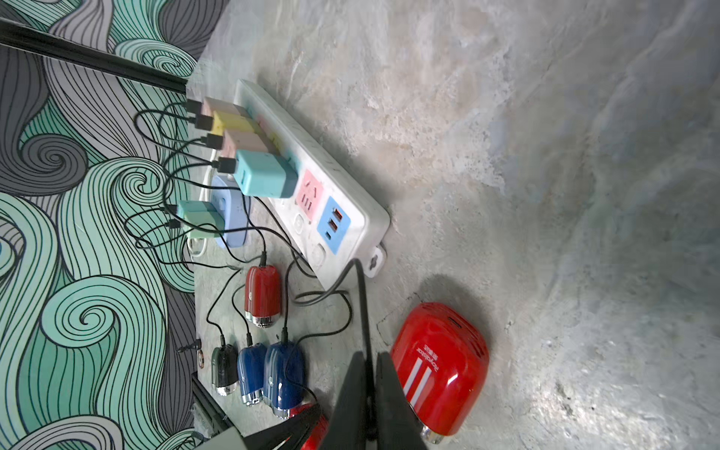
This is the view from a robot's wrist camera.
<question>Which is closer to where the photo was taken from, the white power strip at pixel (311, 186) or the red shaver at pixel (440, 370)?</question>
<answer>the red shaver</answer>
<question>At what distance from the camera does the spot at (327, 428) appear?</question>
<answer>6.3 centimetres</answer>
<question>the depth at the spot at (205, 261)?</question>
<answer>55.5 centimetres</answer>
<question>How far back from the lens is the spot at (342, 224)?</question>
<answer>19.8 centimetres</answer>
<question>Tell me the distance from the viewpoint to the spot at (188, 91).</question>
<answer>63.4 centimetres</answer>
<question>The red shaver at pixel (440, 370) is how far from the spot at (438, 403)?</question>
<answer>1.8 centimetres</answer>
